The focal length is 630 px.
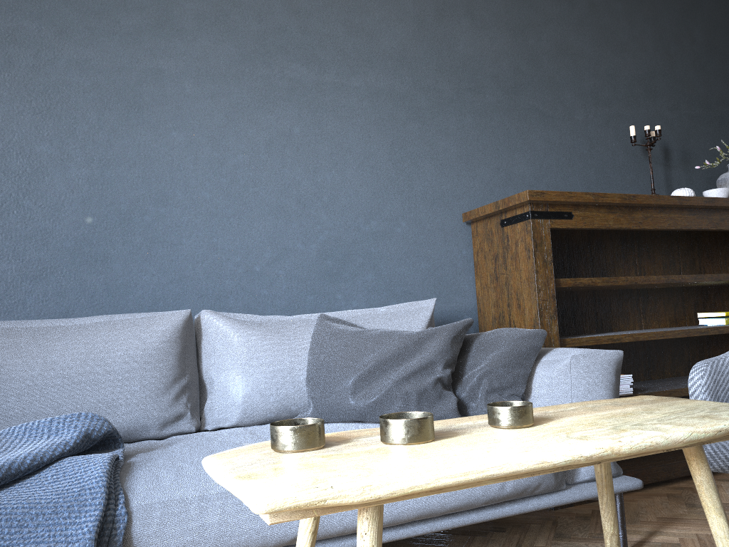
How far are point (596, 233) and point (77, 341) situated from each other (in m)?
2.29

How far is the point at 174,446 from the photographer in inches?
66.0

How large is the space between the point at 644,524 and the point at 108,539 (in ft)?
5.52

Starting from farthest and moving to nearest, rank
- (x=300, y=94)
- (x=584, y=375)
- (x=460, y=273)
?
(x=460, y=273) → (x=300, y=94) → (x=584, y=375)

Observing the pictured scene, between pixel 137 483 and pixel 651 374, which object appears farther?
pixel 651 374

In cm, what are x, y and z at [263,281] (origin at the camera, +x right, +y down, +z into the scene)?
(-38, -1, 238)

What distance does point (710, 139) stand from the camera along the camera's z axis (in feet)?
11.2

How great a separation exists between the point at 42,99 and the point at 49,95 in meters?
0.03

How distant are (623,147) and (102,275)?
251 centimetres

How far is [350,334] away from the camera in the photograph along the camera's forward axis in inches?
75.7

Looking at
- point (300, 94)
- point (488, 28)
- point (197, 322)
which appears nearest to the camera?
point (197, 322)

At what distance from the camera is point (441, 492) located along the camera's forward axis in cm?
70

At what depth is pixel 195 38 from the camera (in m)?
2.36

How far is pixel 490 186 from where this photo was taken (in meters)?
2.82

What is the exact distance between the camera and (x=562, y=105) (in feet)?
9.96

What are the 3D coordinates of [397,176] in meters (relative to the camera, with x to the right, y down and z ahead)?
(0.14, -0.45, 2.64)

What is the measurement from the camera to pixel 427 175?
270 centimetres

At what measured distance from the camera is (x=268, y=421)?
6.48 feet

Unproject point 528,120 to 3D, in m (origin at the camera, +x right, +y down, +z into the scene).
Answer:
(0.77, -0.76, 2.95)

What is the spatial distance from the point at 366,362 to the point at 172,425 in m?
0.61

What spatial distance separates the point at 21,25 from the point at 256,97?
0.81 m

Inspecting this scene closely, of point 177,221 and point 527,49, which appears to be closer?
point 177,221

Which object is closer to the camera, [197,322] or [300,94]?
[197,322]
